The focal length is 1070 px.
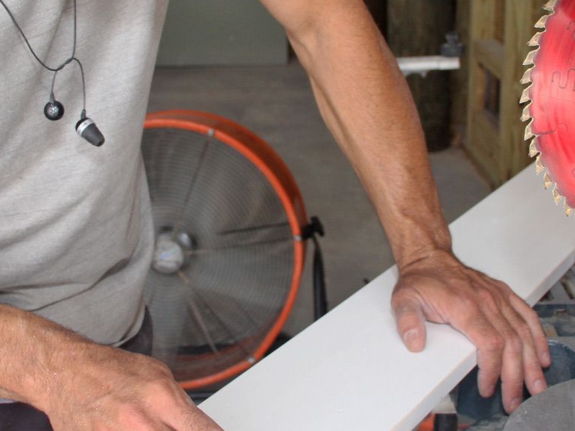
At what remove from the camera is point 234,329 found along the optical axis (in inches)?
117

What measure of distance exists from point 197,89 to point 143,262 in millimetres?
4761

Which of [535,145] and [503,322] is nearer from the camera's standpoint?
[535,145]

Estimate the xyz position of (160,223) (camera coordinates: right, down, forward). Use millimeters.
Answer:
(-335, 21, 2827)

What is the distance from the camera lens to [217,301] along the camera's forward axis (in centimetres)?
292

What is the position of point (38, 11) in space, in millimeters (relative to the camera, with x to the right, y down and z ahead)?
(-321, -263, 1362)

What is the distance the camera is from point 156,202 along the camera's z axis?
2.82 m

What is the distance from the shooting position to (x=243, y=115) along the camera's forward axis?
5.89m

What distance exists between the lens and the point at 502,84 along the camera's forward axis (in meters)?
4.12

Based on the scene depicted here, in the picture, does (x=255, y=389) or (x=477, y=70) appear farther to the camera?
(x=477, y=70)

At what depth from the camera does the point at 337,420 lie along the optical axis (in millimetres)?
1249

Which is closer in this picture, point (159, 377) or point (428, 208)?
point (159, 377)

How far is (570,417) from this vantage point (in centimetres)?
125

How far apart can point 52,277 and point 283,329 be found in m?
1.75

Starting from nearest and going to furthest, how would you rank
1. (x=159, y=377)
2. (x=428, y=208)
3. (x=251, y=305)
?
(x=159, y=377), (x=428, y=208), (x=251, y=305)

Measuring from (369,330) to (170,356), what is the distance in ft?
5.11

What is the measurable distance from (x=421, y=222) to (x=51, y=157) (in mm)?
544

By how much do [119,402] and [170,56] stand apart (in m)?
5.96

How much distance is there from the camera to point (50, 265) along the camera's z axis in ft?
4.99

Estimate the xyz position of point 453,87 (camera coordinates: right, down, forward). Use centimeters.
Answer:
(82, -63, 528)

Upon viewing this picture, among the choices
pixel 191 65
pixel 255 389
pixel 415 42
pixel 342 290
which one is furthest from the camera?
pixel 191 65

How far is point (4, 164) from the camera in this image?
1.40 metres

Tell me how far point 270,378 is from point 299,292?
2.62 metres
